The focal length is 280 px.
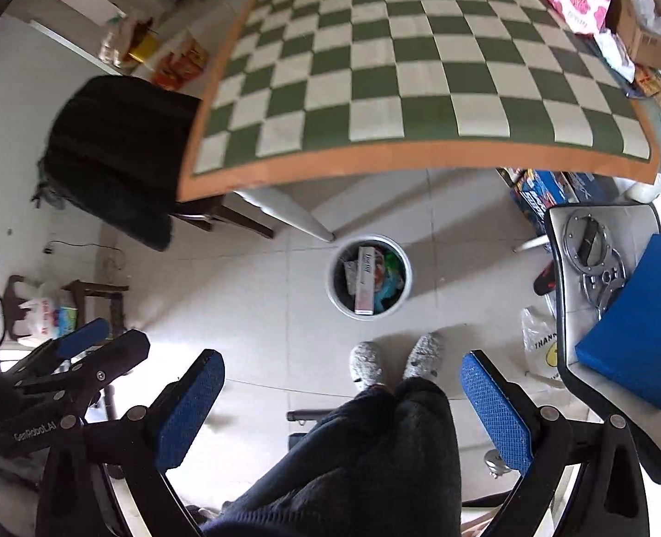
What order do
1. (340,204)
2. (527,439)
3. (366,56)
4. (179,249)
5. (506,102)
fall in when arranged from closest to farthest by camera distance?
(527,439)
(506,102)
(366,56)
(340,204)
(179,249)

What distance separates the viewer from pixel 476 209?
961 mm

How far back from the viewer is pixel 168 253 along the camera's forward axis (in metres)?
1.439

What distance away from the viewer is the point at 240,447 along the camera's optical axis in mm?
1142

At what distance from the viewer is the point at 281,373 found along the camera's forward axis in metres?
1.125

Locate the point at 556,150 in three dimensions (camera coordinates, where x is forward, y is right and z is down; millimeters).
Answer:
(282, 320, -172)

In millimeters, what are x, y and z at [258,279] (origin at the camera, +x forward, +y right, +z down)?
(1214, -313, 46)

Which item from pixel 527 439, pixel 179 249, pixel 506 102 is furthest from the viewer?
pixel 179 249

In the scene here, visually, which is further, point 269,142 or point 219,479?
point 219,479

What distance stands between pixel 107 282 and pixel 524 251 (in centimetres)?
253.5

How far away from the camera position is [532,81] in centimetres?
28.7

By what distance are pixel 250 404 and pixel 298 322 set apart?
47.2cm

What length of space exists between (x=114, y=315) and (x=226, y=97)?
71.59 inches

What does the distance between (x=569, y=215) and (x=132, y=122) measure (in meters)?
1.353

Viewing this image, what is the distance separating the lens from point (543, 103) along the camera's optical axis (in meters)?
0.280

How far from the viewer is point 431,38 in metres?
0.352

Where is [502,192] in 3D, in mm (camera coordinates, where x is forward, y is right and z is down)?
(933, 669, -301)

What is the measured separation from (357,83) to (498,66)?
0.239m

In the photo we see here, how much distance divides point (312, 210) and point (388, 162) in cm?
82.7

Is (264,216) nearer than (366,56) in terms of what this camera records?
No

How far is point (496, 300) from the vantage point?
0.900 meters

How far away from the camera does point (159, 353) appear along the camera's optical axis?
137.9 centimetres

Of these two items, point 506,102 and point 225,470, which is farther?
point 225,470
